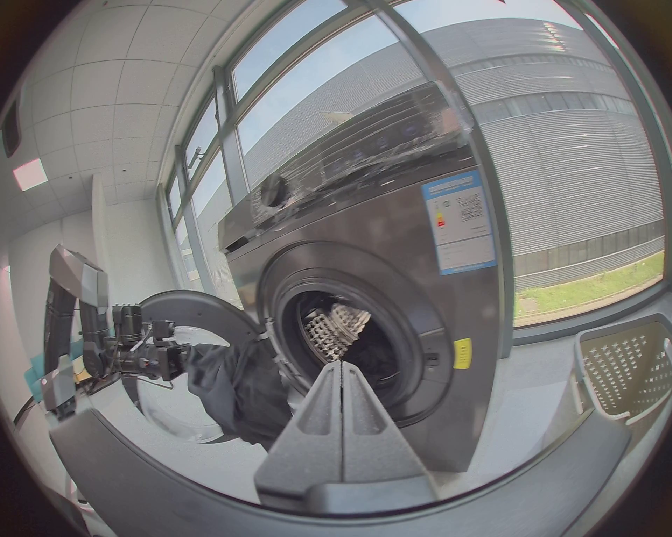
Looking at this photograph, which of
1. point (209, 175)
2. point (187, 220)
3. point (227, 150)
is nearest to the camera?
point (227, 150)

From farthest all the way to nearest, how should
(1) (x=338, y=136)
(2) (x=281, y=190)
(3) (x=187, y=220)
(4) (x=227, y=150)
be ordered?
(3) (x=187, y=220) → (4) (x=227, y=150) → (2) (x=281, y=190) → (1) (x=338, y=136)

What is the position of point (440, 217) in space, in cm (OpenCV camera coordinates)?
(11.9, -5.8, 18.7)

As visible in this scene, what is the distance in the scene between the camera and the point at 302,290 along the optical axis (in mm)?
339

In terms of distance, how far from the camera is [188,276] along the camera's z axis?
286.4 cm

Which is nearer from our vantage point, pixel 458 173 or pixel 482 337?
pixel 458 173

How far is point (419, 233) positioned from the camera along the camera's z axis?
205mm

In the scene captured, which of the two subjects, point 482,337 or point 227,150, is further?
point 227,150

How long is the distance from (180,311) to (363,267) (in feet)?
1.403

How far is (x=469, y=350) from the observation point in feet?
0.670

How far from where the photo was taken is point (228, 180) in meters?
1.241

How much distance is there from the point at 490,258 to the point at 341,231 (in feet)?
0.642

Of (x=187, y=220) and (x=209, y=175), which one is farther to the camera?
(x=187, y=220)

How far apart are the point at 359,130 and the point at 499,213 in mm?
198

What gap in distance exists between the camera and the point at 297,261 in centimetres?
33.5

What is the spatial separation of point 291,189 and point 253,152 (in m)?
1.417

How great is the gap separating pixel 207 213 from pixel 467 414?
8.783 ft

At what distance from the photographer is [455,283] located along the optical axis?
0.198 m

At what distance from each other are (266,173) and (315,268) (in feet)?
4.089

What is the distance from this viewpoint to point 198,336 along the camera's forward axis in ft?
1.169

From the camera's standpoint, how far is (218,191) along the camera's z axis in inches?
65.95

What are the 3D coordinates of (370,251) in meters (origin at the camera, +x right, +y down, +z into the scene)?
(0.045, -0.023, 0.247)

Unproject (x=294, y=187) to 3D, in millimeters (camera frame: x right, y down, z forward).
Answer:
(-70, -131, 276)
